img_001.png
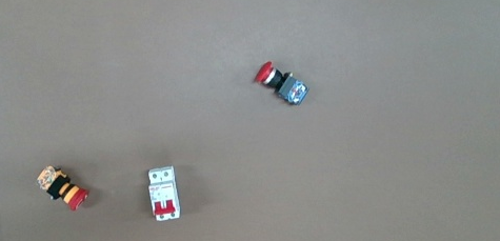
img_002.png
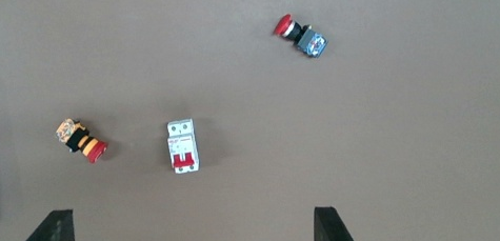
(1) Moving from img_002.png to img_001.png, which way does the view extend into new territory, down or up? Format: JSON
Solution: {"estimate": "up"}
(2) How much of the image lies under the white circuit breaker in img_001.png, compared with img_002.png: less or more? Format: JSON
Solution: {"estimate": "less"}
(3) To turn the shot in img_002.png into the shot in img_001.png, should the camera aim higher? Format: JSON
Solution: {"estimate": "yes"}
